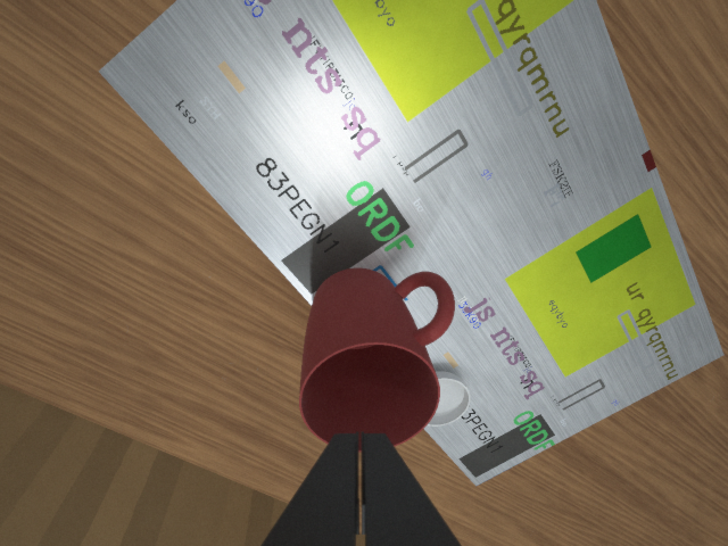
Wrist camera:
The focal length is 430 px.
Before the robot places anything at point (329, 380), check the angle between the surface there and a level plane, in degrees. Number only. 87
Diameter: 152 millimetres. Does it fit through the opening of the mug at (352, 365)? No.
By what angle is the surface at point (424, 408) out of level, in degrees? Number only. 90
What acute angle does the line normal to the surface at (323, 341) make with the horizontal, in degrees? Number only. 1
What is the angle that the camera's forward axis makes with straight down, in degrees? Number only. 27
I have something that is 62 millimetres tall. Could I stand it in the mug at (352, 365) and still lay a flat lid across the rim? Yes.
